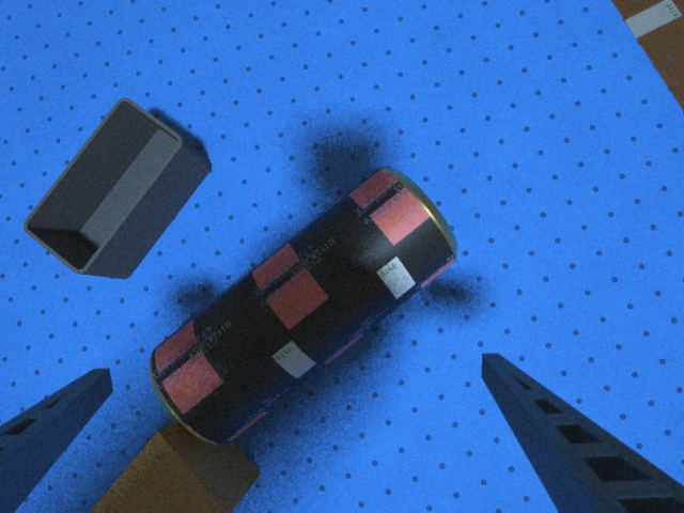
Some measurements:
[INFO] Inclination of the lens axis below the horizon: 81 deg
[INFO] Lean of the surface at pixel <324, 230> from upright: 52 deg
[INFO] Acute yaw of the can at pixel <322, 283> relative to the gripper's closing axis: 36 deg
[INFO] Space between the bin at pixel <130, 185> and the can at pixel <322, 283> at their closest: 5 centimetres
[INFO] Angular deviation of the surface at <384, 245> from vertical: 81 deg
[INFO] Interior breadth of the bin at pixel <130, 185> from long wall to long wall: 4 centimetres
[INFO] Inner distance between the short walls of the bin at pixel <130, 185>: 7 centimetres
